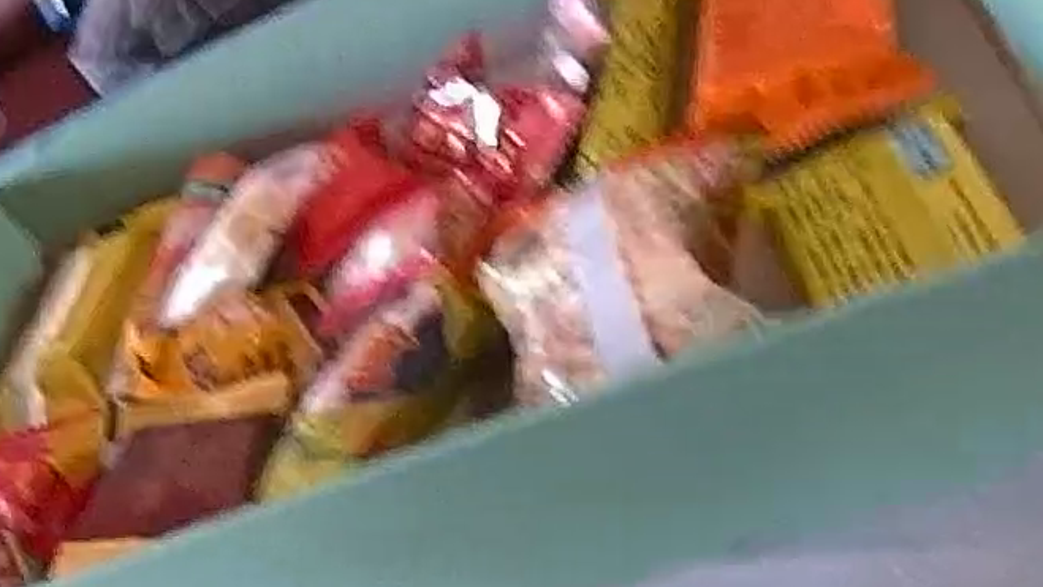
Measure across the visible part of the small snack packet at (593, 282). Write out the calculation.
Actual size ≈ 5.6 cm
Edges: (501, 320), (737, 224)
Size in pixels = √((737 − 501)² + (320 − 224)²) = 255 px
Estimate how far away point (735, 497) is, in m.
0.233
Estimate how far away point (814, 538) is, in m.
0.242
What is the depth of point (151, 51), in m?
0.638
